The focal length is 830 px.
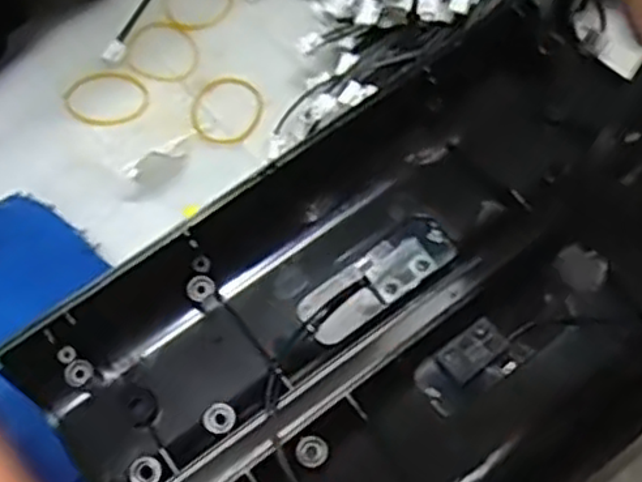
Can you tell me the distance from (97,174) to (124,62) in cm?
5.2

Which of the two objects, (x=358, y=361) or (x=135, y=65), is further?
(x=135, y=65)

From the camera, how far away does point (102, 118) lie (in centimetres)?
33.3

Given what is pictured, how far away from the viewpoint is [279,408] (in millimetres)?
272

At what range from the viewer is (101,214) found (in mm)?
316

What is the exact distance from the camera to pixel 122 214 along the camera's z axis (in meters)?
0.317

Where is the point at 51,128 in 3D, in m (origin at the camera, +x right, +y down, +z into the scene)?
(-0.109, -0.046, 0.331)

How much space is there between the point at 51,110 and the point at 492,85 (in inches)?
6.91

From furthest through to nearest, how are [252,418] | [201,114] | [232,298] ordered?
[201,114], [232,298], [252,418]

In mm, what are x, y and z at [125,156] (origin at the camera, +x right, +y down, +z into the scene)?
(-78, -34, 328)

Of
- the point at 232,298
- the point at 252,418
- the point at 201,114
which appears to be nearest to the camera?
the point at 252,418

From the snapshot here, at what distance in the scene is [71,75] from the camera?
341 millimetres

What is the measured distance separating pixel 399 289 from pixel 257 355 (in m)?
0.056

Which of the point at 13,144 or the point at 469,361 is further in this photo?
the point at 13,144

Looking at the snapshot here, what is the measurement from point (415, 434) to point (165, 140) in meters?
0.151

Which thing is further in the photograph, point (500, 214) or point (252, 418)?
point (500, 214)

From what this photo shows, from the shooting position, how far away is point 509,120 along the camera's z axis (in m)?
0.316

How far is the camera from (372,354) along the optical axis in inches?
11.32

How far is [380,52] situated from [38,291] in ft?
0.530

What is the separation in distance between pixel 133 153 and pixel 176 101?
29 millimetres

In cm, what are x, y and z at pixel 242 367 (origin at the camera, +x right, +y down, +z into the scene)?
(-2.8, 4.4, 28.7)

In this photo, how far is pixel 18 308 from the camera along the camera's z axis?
298 millimetres

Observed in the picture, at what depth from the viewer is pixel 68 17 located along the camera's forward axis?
354 mm
